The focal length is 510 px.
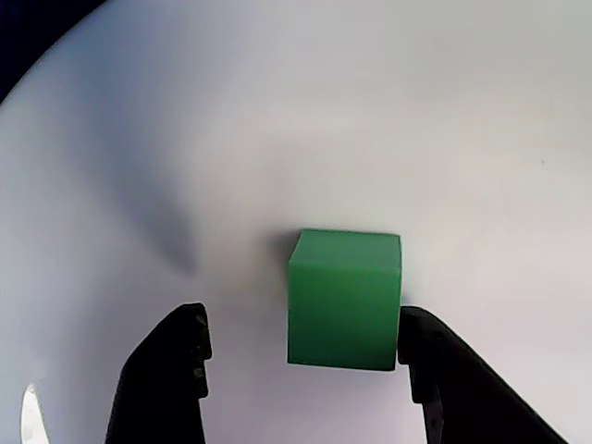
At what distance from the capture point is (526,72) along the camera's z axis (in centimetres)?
10.1

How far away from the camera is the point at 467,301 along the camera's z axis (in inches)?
4.56

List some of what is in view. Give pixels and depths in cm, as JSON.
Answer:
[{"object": "white plate", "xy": [416, 120], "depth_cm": 10.7}]

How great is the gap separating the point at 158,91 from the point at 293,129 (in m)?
0.035

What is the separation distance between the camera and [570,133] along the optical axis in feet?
0.338

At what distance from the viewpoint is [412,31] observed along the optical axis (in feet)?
0.334

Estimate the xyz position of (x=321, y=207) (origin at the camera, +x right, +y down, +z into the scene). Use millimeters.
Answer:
(-3, -3, 114)

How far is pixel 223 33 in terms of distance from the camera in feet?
0.348

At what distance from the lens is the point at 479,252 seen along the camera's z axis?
11.3 centimetres

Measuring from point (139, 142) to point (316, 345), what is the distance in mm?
64

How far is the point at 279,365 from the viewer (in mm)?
126

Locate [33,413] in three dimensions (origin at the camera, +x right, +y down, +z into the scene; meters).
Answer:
(-0.114, 0.074, 0.146)

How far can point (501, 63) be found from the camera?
101 millimetres

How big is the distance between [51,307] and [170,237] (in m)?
0.053

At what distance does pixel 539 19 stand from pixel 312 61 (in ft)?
0.173
